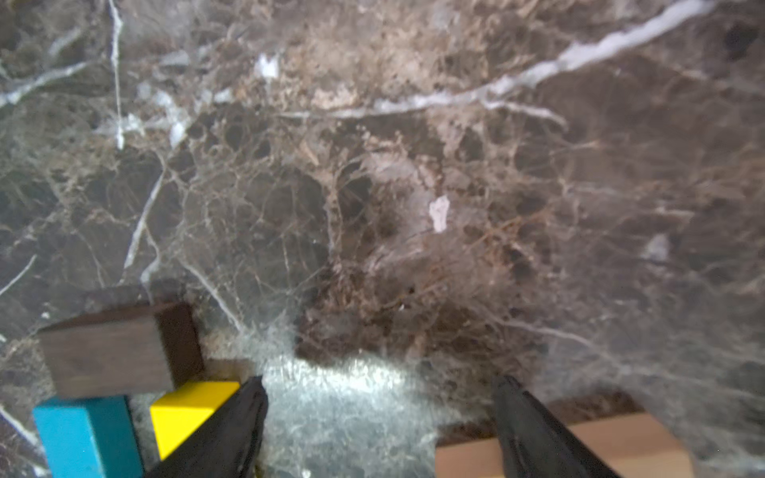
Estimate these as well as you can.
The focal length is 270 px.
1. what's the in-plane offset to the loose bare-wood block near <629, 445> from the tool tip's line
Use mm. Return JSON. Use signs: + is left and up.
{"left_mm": -76, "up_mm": -2}
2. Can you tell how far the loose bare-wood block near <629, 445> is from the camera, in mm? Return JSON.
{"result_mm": 82}
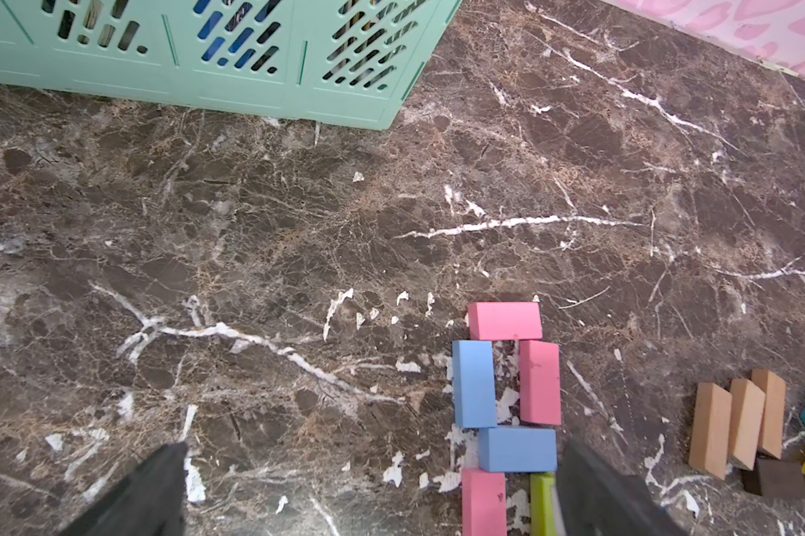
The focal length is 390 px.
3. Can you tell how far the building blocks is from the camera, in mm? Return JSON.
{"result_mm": 293}
